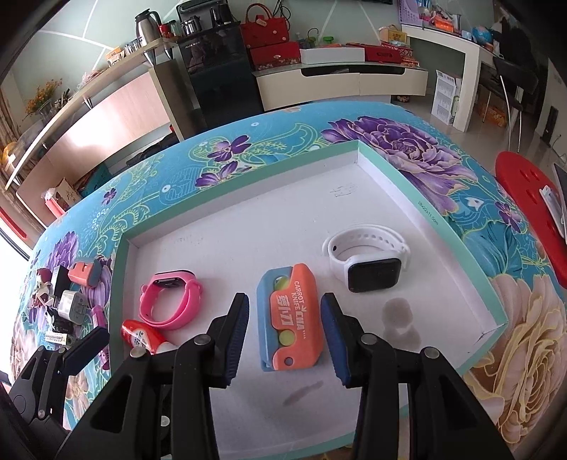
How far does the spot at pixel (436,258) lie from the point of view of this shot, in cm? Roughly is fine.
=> 15
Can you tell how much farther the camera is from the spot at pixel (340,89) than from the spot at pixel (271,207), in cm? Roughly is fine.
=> 86
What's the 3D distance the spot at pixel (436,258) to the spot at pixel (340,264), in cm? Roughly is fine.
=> 9
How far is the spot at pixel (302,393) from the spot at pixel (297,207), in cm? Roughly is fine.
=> 16
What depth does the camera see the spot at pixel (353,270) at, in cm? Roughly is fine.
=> 13
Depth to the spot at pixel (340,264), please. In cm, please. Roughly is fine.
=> 14
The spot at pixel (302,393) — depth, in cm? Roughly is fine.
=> 12
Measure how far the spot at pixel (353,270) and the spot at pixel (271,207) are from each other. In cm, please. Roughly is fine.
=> 11
